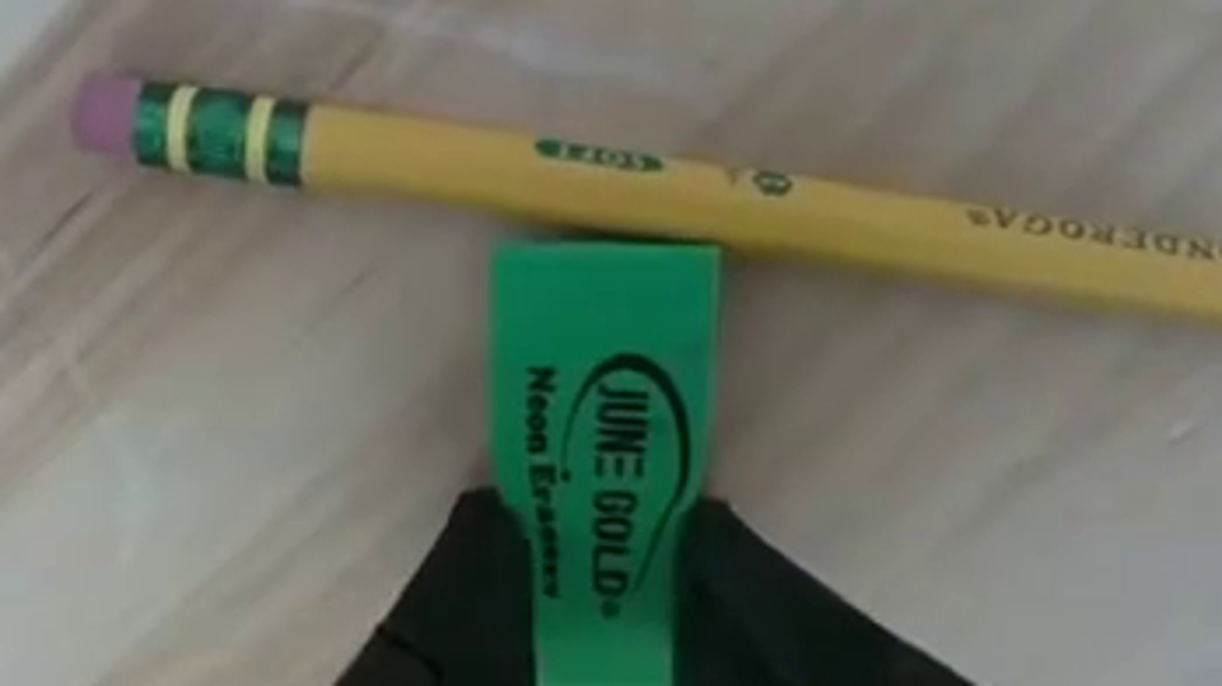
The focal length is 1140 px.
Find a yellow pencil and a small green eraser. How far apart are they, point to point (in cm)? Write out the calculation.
Yellow pencil: at (190, 131), depth ≈ 8.8 cm
Small green eraser: at (611, 306), depth ≈ 8.8 cm
Difference in the image plane ≈ 3.5 cm
Depth difference = 8.8 - 8.8 = 0.0 cm
Total distance = sqrt(difference in the image plane^2 + depth difference^2) = sqrt(3.5^2 + 0.0^2) = 3.5 cm
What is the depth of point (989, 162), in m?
0.09
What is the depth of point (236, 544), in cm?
10.3
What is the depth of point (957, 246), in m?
0.08
